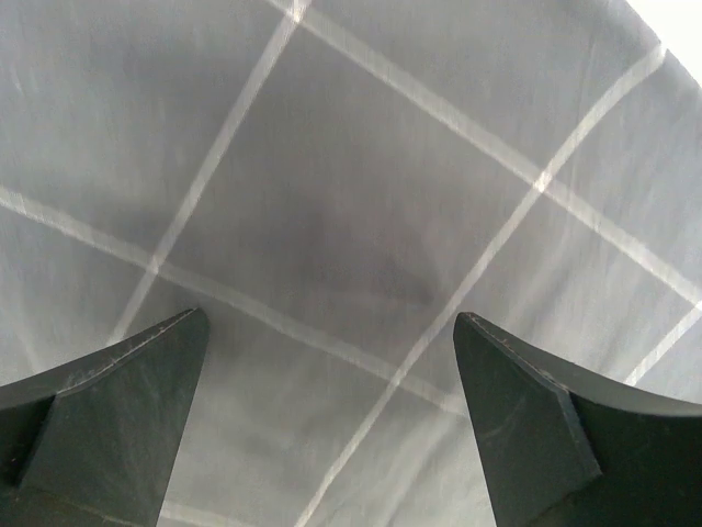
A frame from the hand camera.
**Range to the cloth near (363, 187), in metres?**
Roughly 0.137 metres from the viewpoint.

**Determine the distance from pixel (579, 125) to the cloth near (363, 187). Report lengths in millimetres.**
Close to 74 millimetres.

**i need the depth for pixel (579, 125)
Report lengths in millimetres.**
Looks like 140 millimetres.

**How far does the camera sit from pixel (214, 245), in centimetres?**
The camera is 13.8 centimetres from pixel (214, 245).

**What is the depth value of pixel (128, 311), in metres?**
Maybe 0.141 metres.

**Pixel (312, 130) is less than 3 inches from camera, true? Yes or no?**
No

